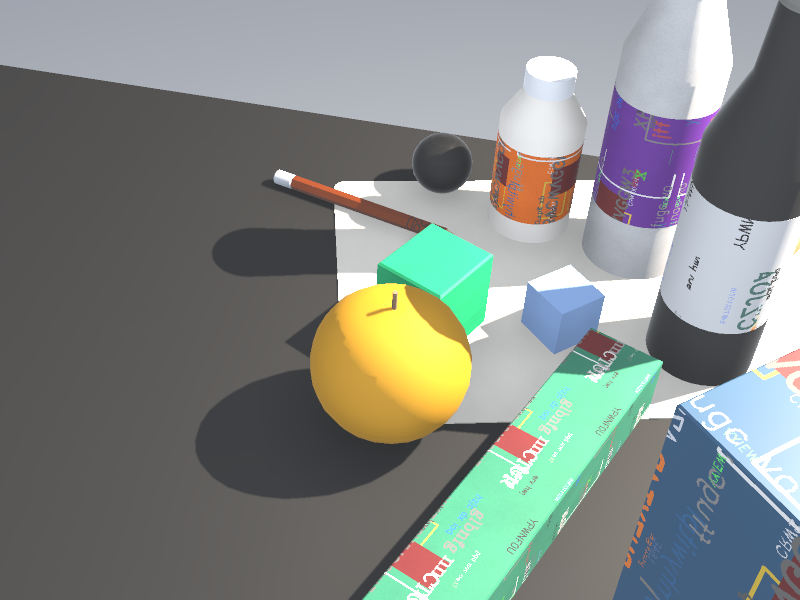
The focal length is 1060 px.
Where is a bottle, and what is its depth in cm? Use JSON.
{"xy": [538, 154], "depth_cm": 63.1}
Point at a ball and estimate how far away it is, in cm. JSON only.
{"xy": [442, 163], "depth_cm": 68.2}
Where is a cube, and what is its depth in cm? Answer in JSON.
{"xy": [561, 308], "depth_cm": 58.5}
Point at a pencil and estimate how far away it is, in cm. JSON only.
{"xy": [351, 202], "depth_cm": 68.6}
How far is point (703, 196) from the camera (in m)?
0.525
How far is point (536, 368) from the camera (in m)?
0.593
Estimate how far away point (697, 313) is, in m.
0.560
